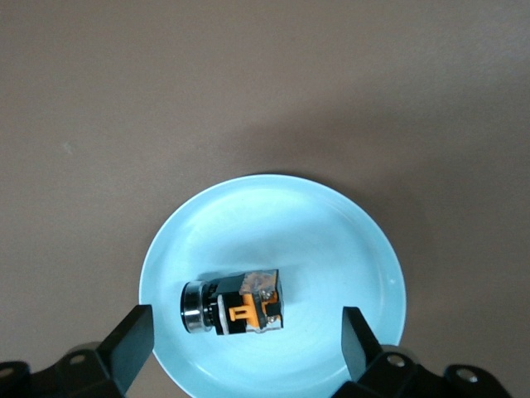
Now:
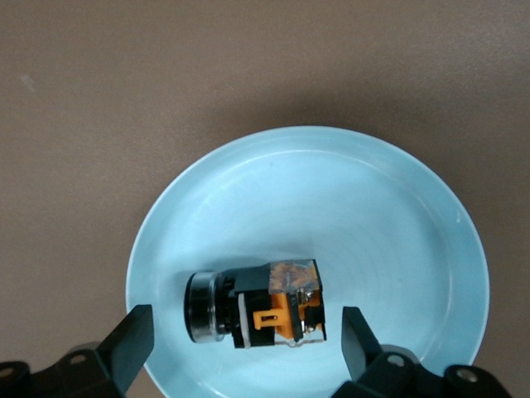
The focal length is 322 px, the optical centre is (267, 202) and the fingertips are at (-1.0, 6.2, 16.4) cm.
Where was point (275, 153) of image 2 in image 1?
[245, 192]
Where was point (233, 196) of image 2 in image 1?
[216, 224]
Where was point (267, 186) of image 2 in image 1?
[241, 215]
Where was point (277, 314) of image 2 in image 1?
[246, 309]
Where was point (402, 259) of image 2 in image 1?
[344, 268]
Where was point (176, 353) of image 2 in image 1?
[175, 340]
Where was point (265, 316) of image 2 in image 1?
[238, 311]
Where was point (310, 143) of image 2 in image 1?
[272, 185]
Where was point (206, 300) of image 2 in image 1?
[196, 301]
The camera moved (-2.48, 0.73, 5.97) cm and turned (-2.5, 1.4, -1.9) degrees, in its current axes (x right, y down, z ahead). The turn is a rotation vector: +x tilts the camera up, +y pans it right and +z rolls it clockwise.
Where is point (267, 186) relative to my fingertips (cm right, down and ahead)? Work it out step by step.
Match in image 1: (241, 215)
Lens distortion: small
With the camera's turn undone = (241, 215) rotated by (2.5, -1.4, 1.9) degrees = (233, 200)
Shift in x = 233 - 267 = -34 px
Pixels from centre = 233 - 267 = -34 px
Depth = (focal length · move right - pixels from centre · move ahead) / shift = (322 · (-2.48) - (-34) · 5.97) / (-34) = (-798.56 - (-202.98)) / (-34) = -595.58 / (-34) = 17.5 cm
Right of the camera = (x - centre x) · depth / focal length = (267 - 267) · 17.5 / 322 = 0.0 cm
Down from the camera = (y - centre y) · depth / focal length = (186 - 202) · 17.5 / 322 = -0.9 cm
From the fingertips = (right, down, depth) - fingertips = (0.0, -0.9, 17.5) - (-1.0, 6.2, 16.4) = (1.0, -7.1, 1.1) cm
Between the fingers? no
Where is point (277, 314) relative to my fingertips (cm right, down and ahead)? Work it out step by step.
Match in image 1: (246, 309)
Lens distortion: small
With the camera's turn undone = (246, 309) rotated by (2.5, -1.4, 1.9) degrees = (235, 293)
Shift in x = 235 - 277 = -42 px
Pixels from centre = 235 - 267 = -32 px
Depth = (focal length · move right - pixels from centre · move ahead) / shift = (322 · (-2.48) - (-32) · 5.97) / (-42) = (-798.56 - (-191.04)) / (-42) = -607.52 / (-42) = 14.5 cm
Right of the camera = (x - centre x) · depth / focal length = (277 - 267) · 14.5 / 322 = 0.5 cm
Down from the camera = (y - centre y) · depth / focal length = (314 - 202) · 14.5 / 322 = 5.0 cm
From the fingertips = (right, down, depth) - fingertips = (0.5, 5.0, 14.5) - (-1.0, 6.2, 16.4) = (1.5, -1.2, -1.9) cm
Between the fingers? maybe
